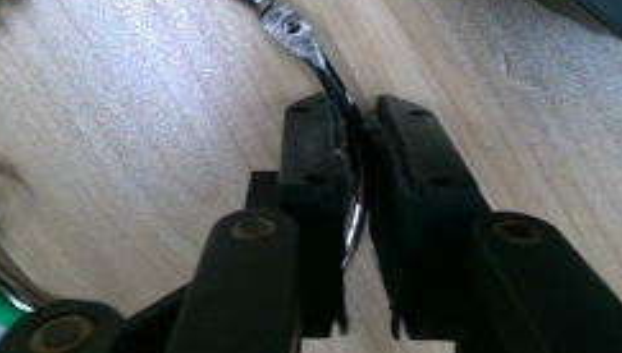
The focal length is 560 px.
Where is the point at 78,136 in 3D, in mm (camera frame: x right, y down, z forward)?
(-46, -8, 110)

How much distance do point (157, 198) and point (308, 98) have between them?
38 millimetres

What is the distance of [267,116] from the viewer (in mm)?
108

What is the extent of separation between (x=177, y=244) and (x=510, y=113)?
2.92 inches

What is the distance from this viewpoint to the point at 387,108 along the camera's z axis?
0.333 feet

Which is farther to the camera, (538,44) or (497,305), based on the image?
(538,44)

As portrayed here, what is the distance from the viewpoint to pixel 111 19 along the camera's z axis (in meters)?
0.099

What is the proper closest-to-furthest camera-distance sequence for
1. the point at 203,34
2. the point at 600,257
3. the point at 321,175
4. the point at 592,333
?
the point at 592,333
the point at 321,175
the point at 203,34
the point at 600,257

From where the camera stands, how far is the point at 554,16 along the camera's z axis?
0.099 metres

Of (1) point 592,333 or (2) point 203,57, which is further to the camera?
(2) point 203,57

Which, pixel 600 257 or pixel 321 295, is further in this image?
pixel 600 257

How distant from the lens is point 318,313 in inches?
2.99

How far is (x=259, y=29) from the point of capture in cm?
10.1

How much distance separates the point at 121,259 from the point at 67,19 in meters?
0.053

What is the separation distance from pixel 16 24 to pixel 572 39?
0.103 meters

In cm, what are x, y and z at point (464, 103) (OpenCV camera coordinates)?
(3.0, -1.4, 10.7)

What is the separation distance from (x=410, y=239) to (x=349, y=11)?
46mm

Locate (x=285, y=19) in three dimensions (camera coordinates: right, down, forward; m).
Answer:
(-0.005, -0.028, 0.098)

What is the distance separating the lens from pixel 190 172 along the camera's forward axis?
0.373 ft

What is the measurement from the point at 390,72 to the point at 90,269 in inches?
3.07

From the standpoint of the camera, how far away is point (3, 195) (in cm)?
11.6

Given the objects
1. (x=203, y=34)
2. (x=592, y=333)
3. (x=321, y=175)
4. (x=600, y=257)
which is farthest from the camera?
(x=600, y=257)

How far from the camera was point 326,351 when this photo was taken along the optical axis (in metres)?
0.136
